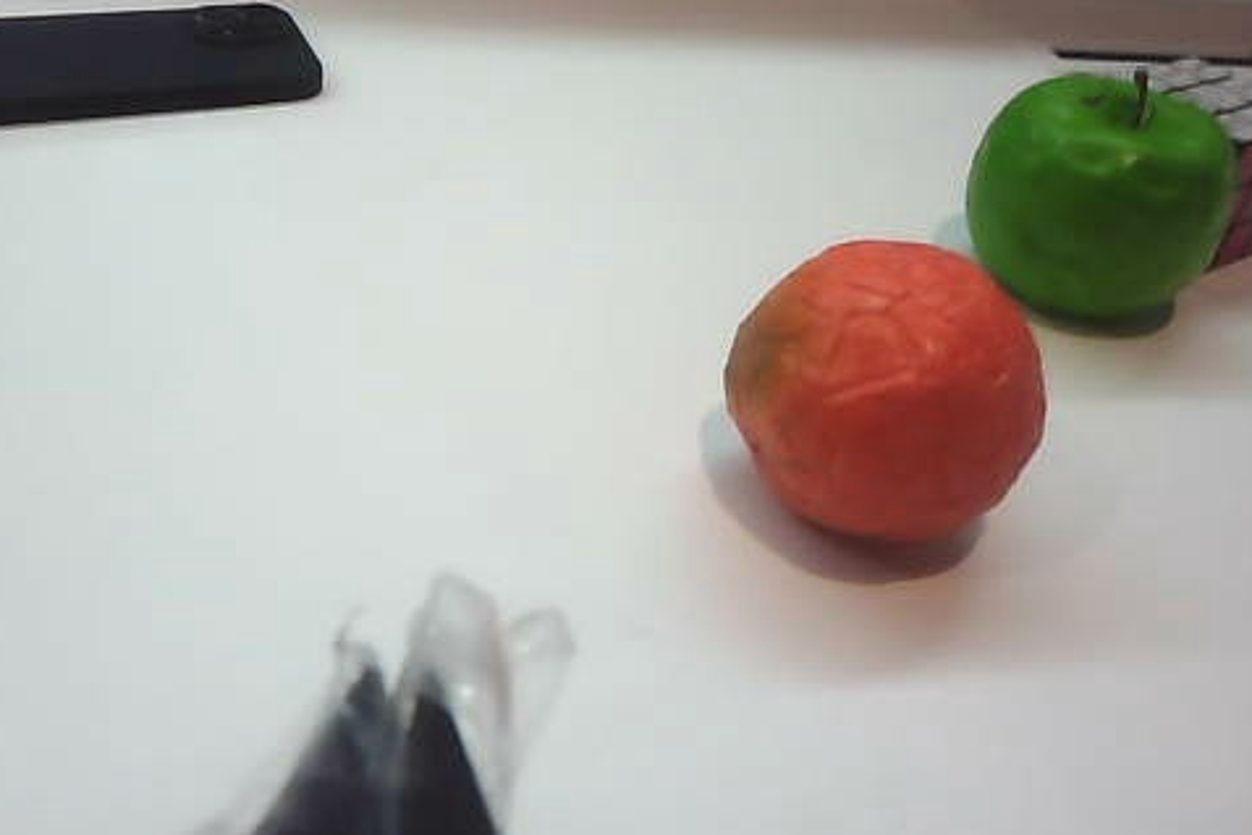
Input: If every pixel's y were replaced by height minus y, which side would the orange-red fruit @ x=886, y=386 land on, right or left?
Output: right
Input: Wedging a spacer between the orange-red fruit @ x=886, y=386 and the green apple, should it be placed just left or right of the orange-red fruit @ x=886, y=386 in the image?
Output: right
Input: Turn the image a quarter turn anticlockwise: which of the orange-red fruit @ x=886, y=386 or the green apple is then nearer the right-hand edge?
Output: the orange-red fruit
Input: Suppose I mirror this picture across its horizontal axis. Would the green apple then appear on the left or right?
Output: right
